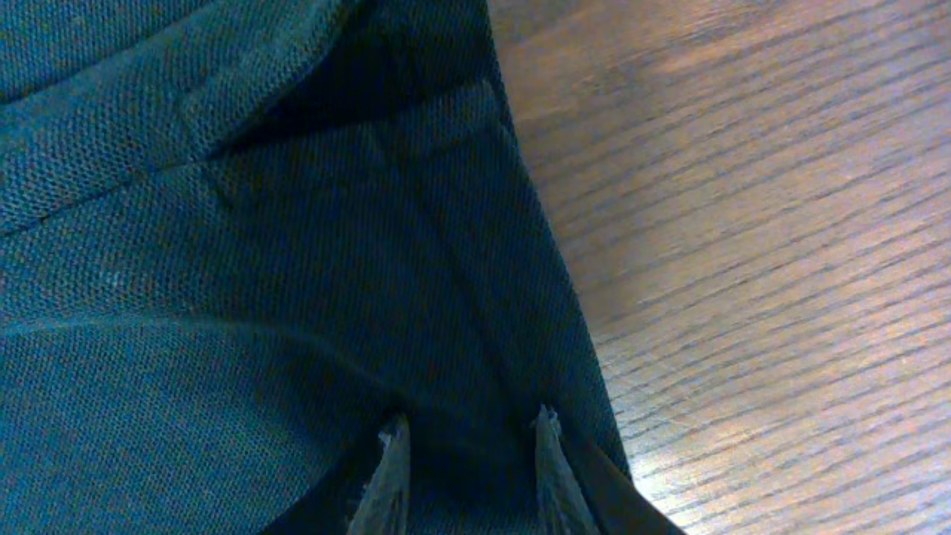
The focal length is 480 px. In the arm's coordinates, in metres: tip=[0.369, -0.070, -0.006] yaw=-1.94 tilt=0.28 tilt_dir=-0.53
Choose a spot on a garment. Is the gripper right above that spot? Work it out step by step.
Garment: pixel (283, 269)
Spot straight below the gripper: (469, 436)
Error right in the image ≈ -0.035 m
Error up in the image ≈ 0.035 m
Image right, in the arm's axes = (cos(yaw), sin(yaw)) = (cos(-1.94), sin(-1.94)) = (-0.361, -0.933)
Image up, in the arm's axes = (-sin(yaw), cos(yaw)) = (0.933, -0.361)
Move = error right · image right + error up · image up = -0.035 · (-0.361, -0.933) + 0.035 · (0.933, -0.361) = (0.045, 0.020) m
New position = tip + move = (0.369, -0.070) + (0.045, 0.020) = (0.414, -0.050) m
Length of the move = √(0.045² + 0.020²) = 0.049 m
Lined up (within 0.02 m)? 0.049 ≥ 0.02, so no
